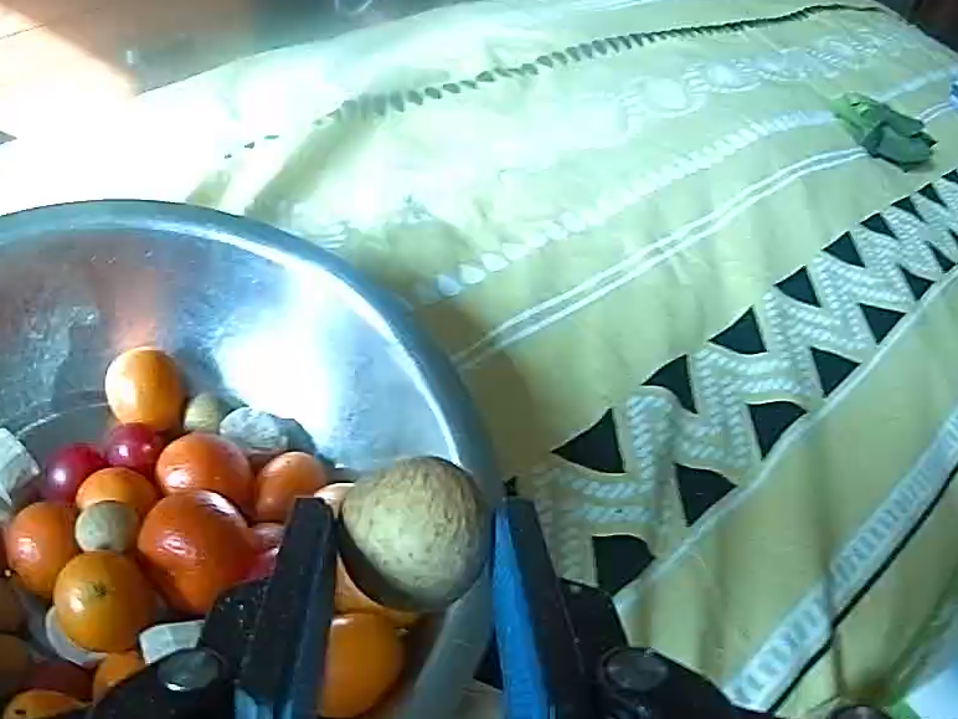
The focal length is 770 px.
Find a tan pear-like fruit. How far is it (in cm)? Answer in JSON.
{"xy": [415, 533], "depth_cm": 11.3}
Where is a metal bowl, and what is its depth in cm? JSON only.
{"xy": [166, 288], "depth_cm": 34.0}
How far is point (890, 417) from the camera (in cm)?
38.0
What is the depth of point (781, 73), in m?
0.687
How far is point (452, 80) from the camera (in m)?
0.596
